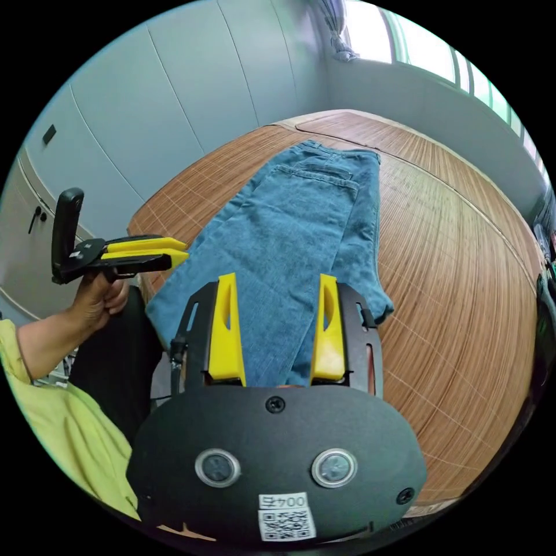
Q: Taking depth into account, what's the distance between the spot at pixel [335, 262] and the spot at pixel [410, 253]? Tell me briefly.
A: Around 16.3 cm, point to point.
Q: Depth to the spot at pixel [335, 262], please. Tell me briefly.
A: It's roughly 25.5 cm from the lens.
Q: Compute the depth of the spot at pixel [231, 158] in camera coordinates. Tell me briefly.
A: It's 48.1 cm away.
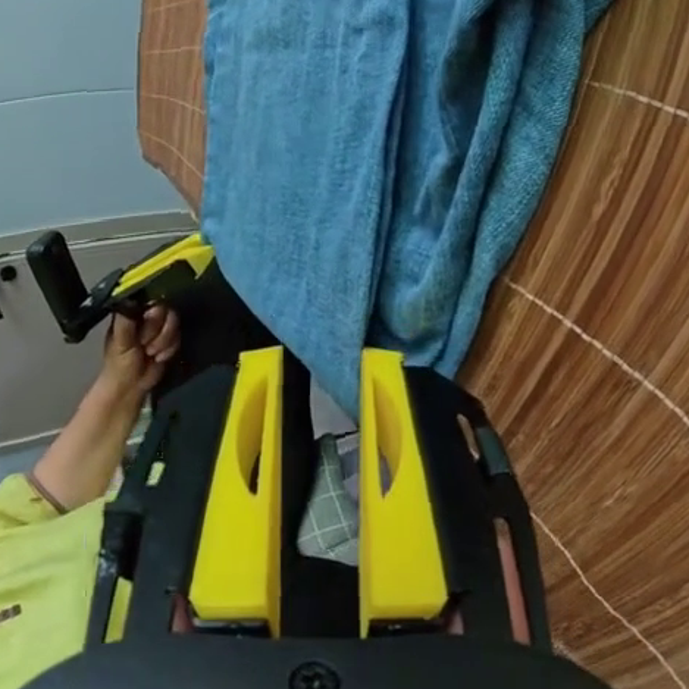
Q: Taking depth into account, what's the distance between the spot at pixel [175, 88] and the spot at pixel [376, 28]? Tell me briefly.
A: Around 46.9 cm, point to point.
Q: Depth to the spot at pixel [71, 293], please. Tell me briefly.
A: It's roughly 36.6 cm from the lens.
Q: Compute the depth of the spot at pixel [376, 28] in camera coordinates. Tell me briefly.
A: It's 16.1 cm away.
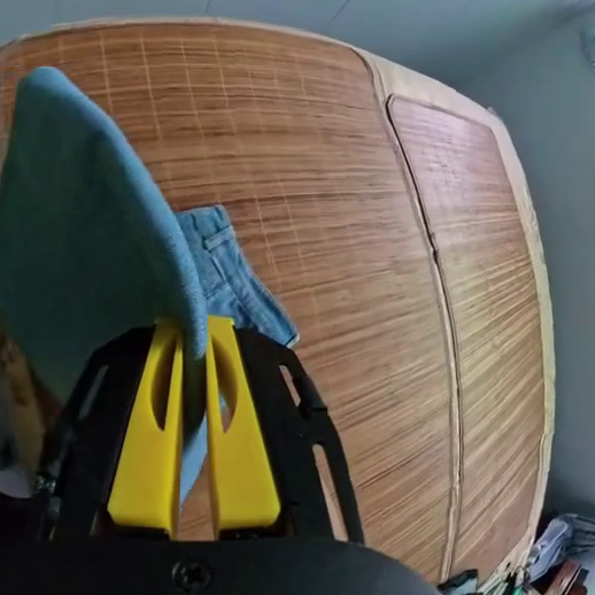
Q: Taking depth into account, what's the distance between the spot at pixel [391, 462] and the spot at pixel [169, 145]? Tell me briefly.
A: Around 74.7 cm, point to point.
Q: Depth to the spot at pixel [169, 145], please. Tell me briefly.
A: It's roughly 46.8 cm from the lens.
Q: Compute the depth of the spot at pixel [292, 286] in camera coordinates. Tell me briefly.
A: It's 53.6 cm away.
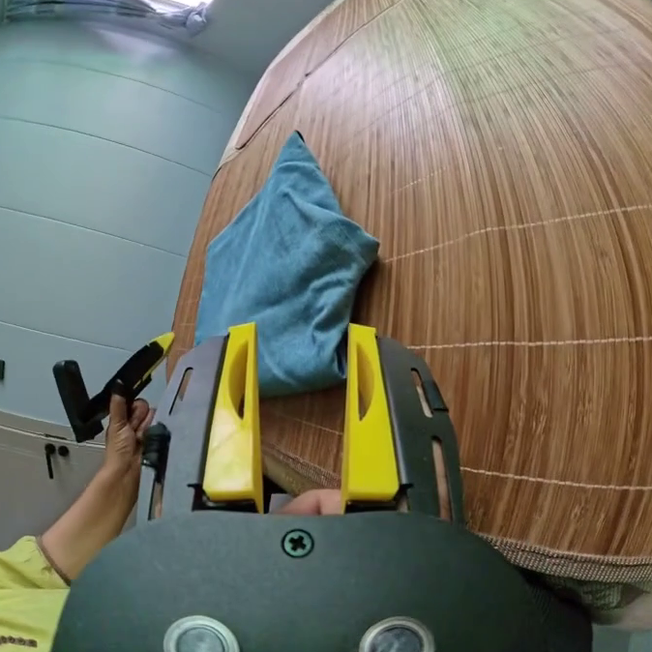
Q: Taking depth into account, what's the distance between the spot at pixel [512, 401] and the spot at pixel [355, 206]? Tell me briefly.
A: Around 23.9 cm, point to point.
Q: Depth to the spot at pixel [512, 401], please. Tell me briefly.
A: It's roughly 12.9 cm from the lens.
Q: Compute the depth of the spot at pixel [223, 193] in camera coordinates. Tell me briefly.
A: It's 76.0 cm away.
